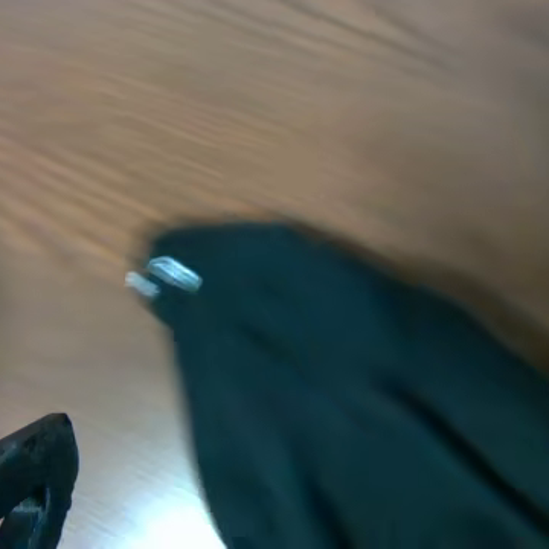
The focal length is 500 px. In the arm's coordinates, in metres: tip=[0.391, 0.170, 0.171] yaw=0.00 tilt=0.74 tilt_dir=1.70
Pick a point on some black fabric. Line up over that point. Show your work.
Black fabric: pixel (378, 426)
Going straight down, the gripper lands at: (354, 436)
Error right in the image ≈ 0.013 m
Error up in the image ≈ 0.005 m
Image right, in the arm's axes = (cos(yaw), sin(yaw)) = (cos(0.00), sin(0.00)) = (1.000, 0.000)
Image up, in the arm's axes = (-sin(yaw), cos(yaw)) = (0.000, 1.000)
Move = error right × image right + error up × image up = 0.013 × (1.000, 0.000) + 0.005 × (0.000, 1.000) = (0.013, 0.005) m
Goal = tip + move = (0.391, 0.170) + (0.013, 0.005) = (0.404, 0.175) m
Length of the move = √(0.013² + 0.005²) = 0.014 m
Lined up to begin with (within 0.02 m)? 0.014 < 0.02, so yes
